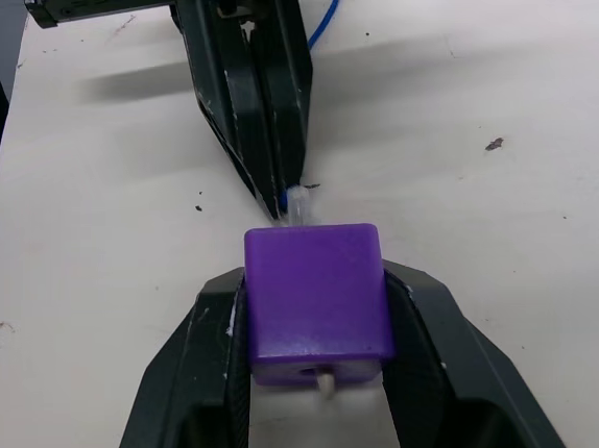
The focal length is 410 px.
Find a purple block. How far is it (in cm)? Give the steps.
Position in the image: (317, 301)
Edge pixels: (315, 226), (323, 373)
Span in the image = √((323 − 315)² + (373 − 226)²) = 147 px
Actual span ≈ 3.0 cm
Distance from the camera = focal length × actual span / span in the image = 410 × 3.0 / 147 = 8.4 cm
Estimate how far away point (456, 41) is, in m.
0.158
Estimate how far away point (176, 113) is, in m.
0.146
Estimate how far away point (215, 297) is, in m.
0.077
